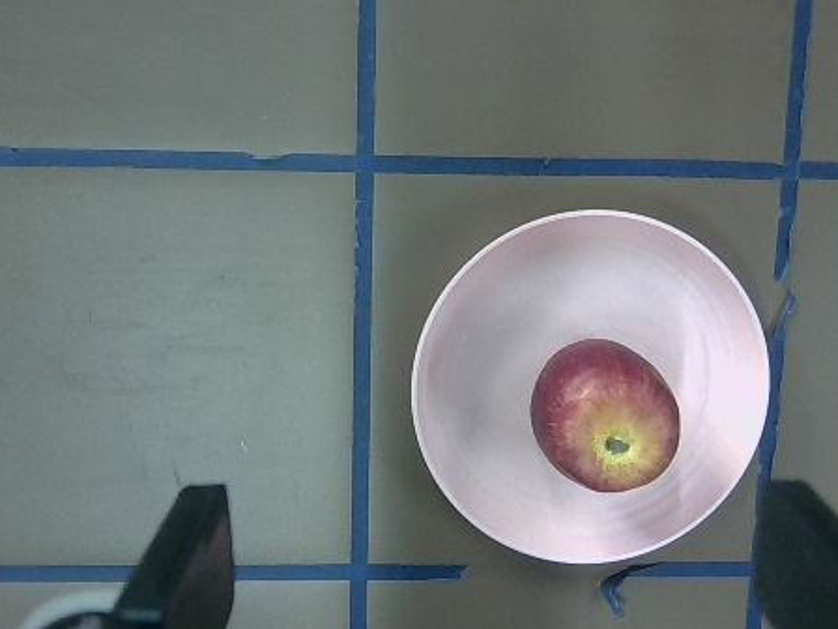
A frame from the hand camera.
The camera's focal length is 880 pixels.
Question: Camera distance of the apple? Answer in cm. Number only.
Answer: 42.5

Question: distance from the apple at pixel <603, 407> to the bowl at pixel <565, 277>? Answer in cm. Number only.
Answer: 8.8

Question: The apple — how wide is it in reality? Answer in cm. Number only.
Answer: 7.8

Question: Edge to edge, how wide is the bowl? Answer in cm. Number only.
Answer: 19.6

Question: How much distance separates the camera from the bowl? Answer in cm. Number only.
Answer: 48.5

